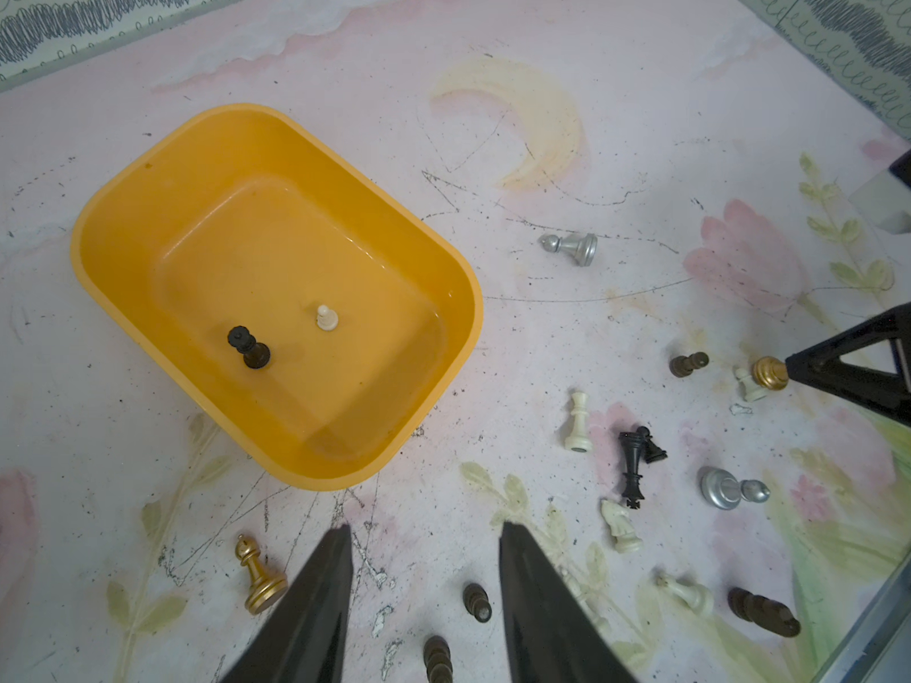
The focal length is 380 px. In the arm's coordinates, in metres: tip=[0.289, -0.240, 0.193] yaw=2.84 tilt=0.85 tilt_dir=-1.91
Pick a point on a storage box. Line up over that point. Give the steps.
Storage box: at (218, 195)
Going straight down, the gripper lands at: (417, 514)
Gap right in the picture ≈ -0.159 m
Gap up in the picture ≈ 0.221 m
Picture right, in the arm's axes = (cos(yaw), sin(yaw)) = (cos(2.84), sin(2.84)) = (-0.955, 0.297)
Picture up, in the arm's axes = (-sin(yaw), cos(yaw)) = (-0.297, -0.955)
Move = gap right × picture right + gap up × picture up = -0.159 × (-0.955, 0.297) + 0.221 × (-0.297, -0.955) = (0.086, -0.258) m
Goal = tip + move = (0.289, -0.240) + (0.086, -0.258) = (0.375, -0.498) m
Length of the move = √(0.086² + (-0.258)²) = 0.272 m
Lined up before the move (within 0.02 m)? 0.272 ≥ 0.02, so no
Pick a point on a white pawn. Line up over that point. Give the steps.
White pawn: at (326, 317)
Going straight down, the gripper lands at: (417, 514)
Gap right in the picture ≈ -0.067 m
Gap up in the picture ≈ 0.125 m
Picture right, in the arm's axes = (cos(yaw), sin(yaw)) = (cos(2.84), sin(2.84)) = (-0.955, 0.297)
Picture up, in the arm's axes = (-sin(yaw), cos(yaw)) = (-0.297, -0.955)
Move = gap right × picture right + gap up × picture up = -0.067 × (-0.955, 0.297) + 0.125 × (-0.297, -0.955) = (0.027, -0.139) m
Goal = tip + move = (0.289, -0.240) + (0.027, -0.139) = (0.316, -0.379) m
Length of the move = √(0.027² + (-0.139)²) = 0.142 m
Lined up before the move (within 0.02 m)? 0.142 ≥ 0.02, so no
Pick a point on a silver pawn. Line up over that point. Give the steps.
Silver pawn: at (571, 246)
Going straight down, the gripper lands at: (417, 514)
Gap right in the picture ≈ 0.127 m
Gap up in the picture ≈ 0.190 m
Picture right, in the arm's axes = (cos(yaw), sin(yaw)) = (cos(2.84), sin(2.84)) = (-0.955, 0.297)
Picture up, in the arm's axes = (-sin(yaw), cos(yaw)) = (-0.297, -0.955)
Move = gap right × picture right + gap up × picture up = 0.127 × (-0.955, 0.297) + 0.190 × (-0.297, -0.955) = (-0.178, -0.144) m
Goal = tip + move = (0.289, -0.240) + (-0.178, -0.144) = (0.111, -0.384) m
Length of the move = √((-0.178)² + (-0.144)²) = 0.229 m
Lined up before the move (within 0.02 m)? 0.229 ≥ 0.02, so no
